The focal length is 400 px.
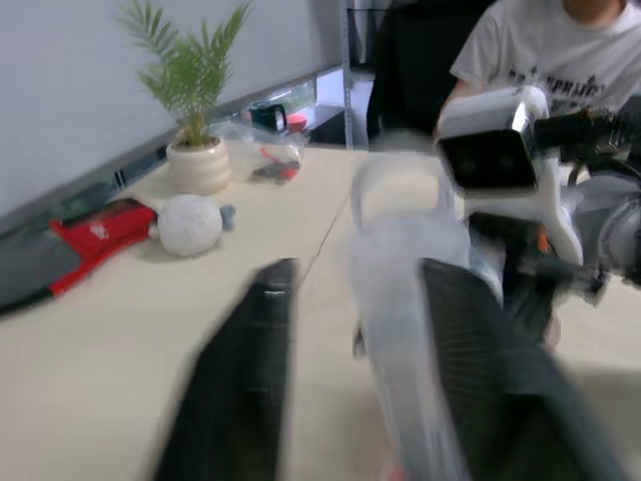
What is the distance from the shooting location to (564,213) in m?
0.186

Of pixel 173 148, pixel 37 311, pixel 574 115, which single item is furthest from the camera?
pixel 173 148

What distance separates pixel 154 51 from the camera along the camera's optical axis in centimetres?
52.6

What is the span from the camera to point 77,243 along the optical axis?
484 mm

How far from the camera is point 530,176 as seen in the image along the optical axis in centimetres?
17.5

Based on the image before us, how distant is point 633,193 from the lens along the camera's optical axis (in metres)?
0.230

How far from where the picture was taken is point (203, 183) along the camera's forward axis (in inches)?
23.91

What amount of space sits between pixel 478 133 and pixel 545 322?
8.9 cm

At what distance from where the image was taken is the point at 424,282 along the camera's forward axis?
0.094 meters

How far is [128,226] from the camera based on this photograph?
50.8 centimetres

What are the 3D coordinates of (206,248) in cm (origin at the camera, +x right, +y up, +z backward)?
(-13.8, -0.7, -47.9)

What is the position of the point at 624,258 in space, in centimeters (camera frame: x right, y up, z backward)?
(18.5, -1.0, -23.7)

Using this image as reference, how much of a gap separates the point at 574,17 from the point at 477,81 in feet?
0.821

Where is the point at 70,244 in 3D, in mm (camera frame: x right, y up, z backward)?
(-309, -2, -483)

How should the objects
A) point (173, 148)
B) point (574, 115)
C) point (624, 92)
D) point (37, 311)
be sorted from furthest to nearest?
point (624, 92)
point (173, 148)
point (37, 311)
point (574, 115)

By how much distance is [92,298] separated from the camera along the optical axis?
0.425 m

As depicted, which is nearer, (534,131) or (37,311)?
(534,131)

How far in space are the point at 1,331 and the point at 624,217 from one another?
1.732 ft

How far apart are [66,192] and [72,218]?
25.2 centimetres

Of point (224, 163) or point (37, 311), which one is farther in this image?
point (224, 163)

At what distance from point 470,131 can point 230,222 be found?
36.4 centimetres

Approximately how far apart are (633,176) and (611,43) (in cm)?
99.9

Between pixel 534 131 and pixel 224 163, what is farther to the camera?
pixel 224 163
